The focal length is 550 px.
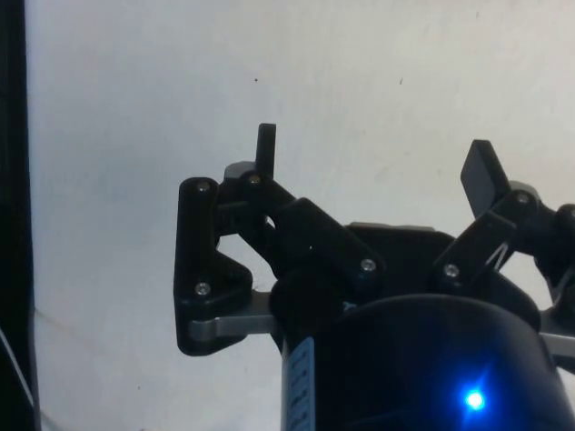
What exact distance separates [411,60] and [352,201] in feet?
0.439

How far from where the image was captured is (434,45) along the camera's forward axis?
16.95 inches

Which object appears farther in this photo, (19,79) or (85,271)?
(85,271)

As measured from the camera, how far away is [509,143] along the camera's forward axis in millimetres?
473

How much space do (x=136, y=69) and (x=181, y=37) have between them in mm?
46

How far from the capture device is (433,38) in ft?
1.403

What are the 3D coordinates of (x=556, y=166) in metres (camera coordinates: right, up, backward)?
(0.233, 0.042, -0.484)

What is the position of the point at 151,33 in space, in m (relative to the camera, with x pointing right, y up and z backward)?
(-0.105, 0.140, -0.431)

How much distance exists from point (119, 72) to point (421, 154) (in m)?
0.260

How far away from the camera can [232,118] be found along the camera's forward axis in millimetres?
467

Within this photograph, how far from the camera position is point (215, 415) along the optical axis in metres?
0.676

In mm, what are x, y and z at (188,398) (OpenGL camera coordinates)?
(-118, -219, -661)

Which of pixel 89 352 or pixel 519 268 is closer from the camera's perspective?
pixel 519 268

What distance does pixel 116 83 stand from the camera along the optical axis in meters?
0.452

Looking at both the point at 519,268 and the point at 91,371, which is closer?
the point at 519,268

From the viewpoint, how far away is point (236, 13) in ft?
1.383

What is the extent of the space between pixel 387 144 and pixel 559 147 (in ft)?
0.476

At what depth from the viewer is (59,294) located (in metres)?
0.574

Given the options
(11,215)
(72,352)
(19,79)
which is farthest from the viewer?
(72,352)

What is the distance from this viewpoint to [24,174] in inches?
19.52

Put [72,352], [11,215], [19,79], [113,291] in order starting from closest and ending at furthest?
[19,79] < [11,215] < [113,291] < [72,352]

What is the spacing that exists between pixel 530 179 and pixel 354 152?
158 millimetres

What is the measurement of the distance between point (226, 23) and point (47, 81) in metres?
0.155
